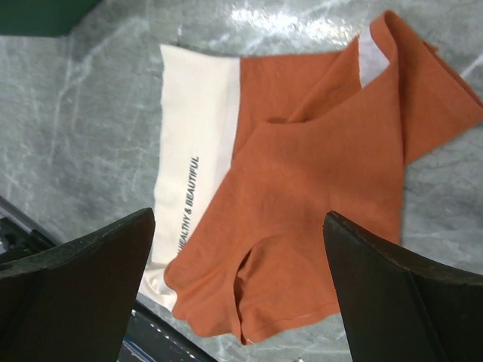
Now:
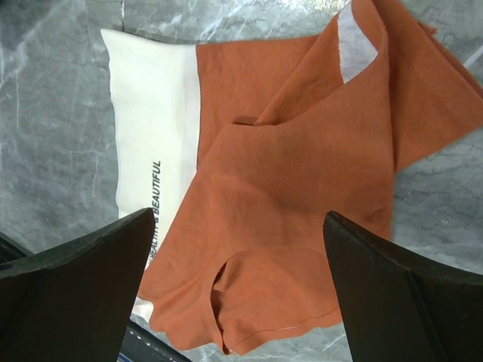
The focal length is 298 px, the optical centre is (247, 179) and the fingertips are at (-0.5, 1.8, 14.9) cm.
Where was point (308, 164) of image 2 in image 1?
[329, 157]
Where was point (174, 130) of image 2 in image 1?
[214, 129]
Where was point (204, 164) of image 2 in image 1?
[238, 159]
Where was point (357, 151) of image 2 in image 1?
[372, 145]
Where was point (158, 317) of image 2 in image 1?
[181, 306]
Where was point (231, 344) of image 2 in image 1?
[249, 332]
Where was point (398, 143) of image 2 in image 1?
[406, 140]
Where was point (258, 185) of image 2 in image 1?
[285, 176]
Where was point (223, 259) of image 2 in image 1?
[249, 246]
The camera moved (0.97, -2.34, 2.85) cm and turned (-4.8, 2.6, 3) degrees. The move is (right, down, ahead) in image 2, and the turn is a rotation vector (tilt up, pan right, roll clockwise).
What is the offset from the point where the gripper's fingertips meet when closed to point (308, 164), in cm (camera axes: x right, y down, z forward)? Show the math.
Same point in image 1: (329, 157)
Lens distortion: small
With the camera's turn undone = (329, 157) rotated by (4.8, -2.6, -3) degrees = (313, 128)
Parallax in y = 128 - 164 = -36 px
Pixels from centre = 128 - 179 = -51 px
Depth = (focal length * move down - pixels from centre * move ahead) / parallax = (298 * (-2.34) - (-51) * 2.85) / (-36) = (-697.32 - (-145.35)) / (-36) = -551.97 / (-36) = 15.3 cm
Right of the camera = (x - centre x) * depth / focal length = (308 - 247) * 15.3 / 298 = 3.1 cm
Down from the camera = (y - centre y) * depth / focal length = (164 - 179) * 15.3 / 298 = -0.8 cm
From the fingertips = (right, down, depth) - fingertips = (3.1, -0.8, 15.3) - (-0.5, 1.8, 14.9) = (3.6, -2.6, 0.4) cm
Between the fingers? no
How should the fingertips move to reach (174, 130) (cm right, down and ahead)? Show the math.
Same point in image 1: (214, 129)
Lens distortion: small
With the camera's turn undone = (214, 129) rotated by (4.8, -2.6, -3) degrees = (196, 105)
Parallax in y = 105 - 130 = -25 px
Pixels from centre = 105 - 179 = -74 px
Depth = (focal length * move down - pixels from centre * move ahead) / parallax = (298 * (-2.34) - (-74) * 2.85) / (-25) = (-697.32 - (-210.9)) / (-25) = -486.42 / (-25) = 19.5 cm
Right of the camera = (x - centre x) * depth / focal length = (174 - 247) * 19.5 / 298 = -4.8 cm
Down from the camera = (y - centre y) * depth / focal length = (130 - 179) * 19.5 / 298 = -3.2 cm
From the fingertips = (right, down, depth) - fingertips = (-4.8, -3.2, 19.5) - (-0.5, 1.8, 14.9) = (-4.3, -5.0, 4.6) cm
Between the fingers? no
